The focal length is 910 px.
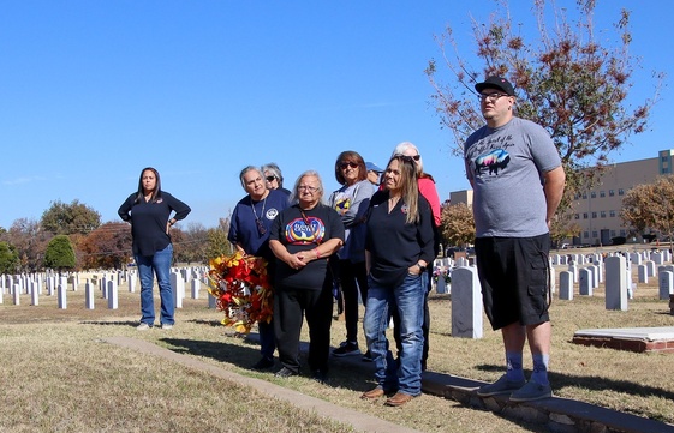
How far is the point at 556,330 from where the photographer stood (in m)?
11.0

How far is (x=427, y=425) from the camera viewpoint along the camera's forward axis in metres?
5.86

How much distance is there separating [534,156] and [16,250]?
4700 centimetres

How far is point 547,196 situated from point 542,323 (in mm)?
853

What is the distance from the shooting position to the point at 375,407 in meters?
6.44

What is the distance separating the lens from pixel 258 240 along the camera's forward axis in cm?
895

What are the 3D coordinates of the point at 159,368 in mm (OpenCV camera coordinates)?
(-1428, 1226, 7161)

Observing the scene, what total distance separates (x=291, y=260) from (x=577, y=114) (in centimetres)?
1282

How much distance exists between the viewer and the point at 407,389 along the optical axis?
259 inches

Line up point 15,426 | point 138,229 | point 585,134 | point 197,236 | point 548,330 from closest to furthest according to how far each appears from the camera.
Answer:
point 15,426 → point 548,330 → point 138,229 → point 585,134 → point 197,236

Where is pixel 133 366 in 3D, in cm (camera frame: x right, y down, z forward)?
(-164, 121, 719)

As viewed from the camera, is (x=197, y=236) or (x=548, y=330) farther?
(x=197, y=236)

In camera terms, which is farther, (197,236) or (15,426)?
(197,236)

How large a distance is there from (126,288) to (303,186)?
26.1 m

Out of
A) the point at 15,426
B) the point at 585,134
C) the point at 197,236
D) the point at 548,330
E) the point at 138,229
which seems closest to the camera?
the point at 15,426

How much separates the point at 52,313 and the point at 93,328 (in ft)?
24.7

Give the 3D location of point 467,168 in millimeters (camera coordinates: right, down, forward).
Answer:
(878, -322, 6232)

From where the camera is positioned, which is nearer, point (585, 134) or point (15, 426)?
point (15, 426)

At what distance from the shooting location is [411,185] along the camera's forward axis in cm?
667

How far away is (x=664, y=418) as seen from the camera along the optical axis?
5.55 meters

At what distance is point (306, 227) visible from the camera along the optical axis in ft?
24.9

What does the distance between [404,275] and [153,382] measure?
1987 millimetres

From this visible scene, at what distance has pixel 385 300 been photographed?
6.68 metres
